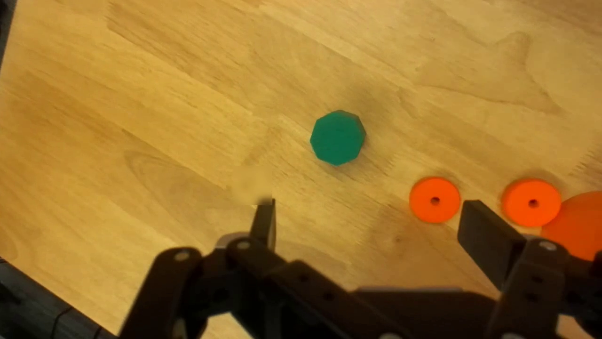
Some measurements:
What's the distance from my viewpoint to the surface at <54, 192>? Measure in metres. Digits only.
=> 0.364
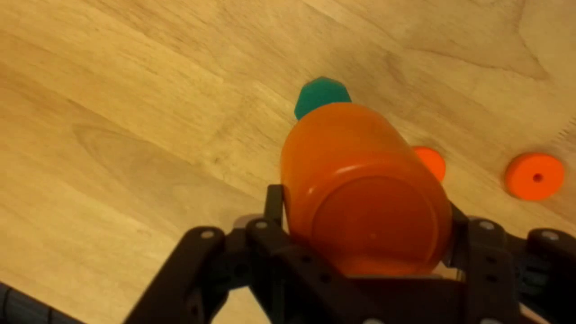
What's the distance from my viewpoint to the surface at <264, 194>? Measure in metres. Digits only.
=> 0.280
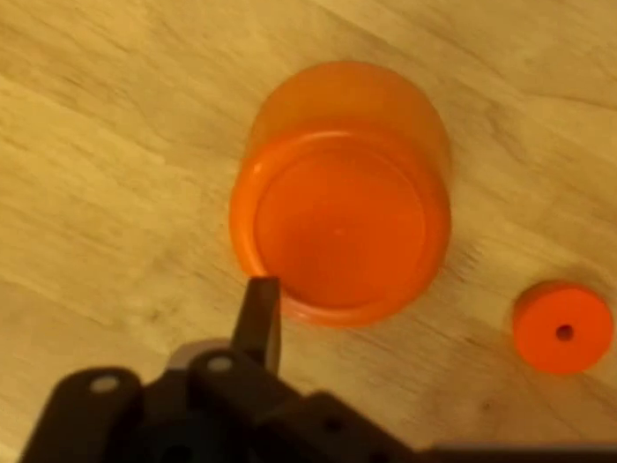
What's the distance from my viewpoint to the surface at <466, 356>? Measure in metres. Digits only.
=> 0.261
